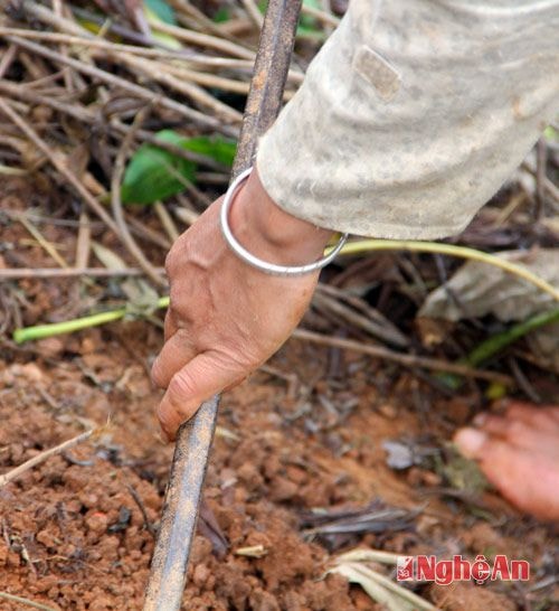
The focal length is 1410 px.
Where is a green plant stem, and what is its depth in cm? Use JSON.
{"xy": [75, 323], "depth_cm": 100.4}
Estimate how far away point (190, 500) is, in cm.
74.8
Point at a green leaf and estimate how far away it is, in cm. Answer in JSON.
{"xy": [169, 167], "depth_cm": 109.5}
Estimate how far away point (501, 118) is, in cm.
66.0
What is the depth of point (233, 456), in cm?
97.7
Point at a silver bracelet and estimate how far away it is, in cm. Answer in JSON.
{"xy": [258, 261], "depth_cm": 69.4}
